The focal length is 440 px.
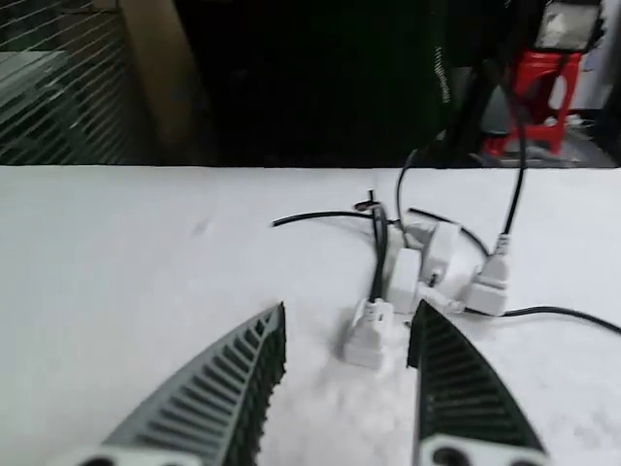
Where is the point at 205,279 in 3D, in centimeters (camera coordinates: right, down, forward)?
(-9.4, 4.1, 38.9)

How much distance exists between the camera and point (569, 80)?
2283mm

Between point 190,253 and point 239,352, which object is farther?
point 190,253

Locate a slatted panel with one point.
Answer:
(57, 86)

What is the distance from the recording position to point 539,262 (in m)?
0.399

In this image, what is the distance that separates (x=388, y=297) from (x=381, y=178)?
8.07 inches

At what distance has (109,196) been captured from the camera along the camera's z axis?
495 mm

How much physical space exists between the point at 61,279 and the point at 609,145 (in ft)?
9.127

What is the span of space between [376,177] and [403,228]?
0.117 metres

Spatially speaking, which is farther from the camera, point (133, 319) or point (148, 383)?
point (133, 319)

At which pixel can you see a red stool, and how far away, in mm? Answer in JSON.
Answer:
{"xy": [564, 69], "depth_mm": 2252}

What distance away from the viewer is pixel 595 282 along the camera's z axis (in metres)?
0.378

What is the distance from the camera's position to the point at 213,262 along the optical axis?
406mm

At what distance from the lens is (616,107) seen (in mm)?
2324

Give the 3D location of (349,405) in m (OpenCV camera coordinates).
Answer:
(0.026, 0.115, 0.293)

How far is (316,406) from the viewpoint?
0.961 feet

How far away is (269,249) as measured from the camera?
16.48 inches

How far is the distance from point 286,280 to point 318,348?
78 millimetres

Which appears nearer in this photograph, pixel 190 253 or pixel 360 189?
pixel 190 253
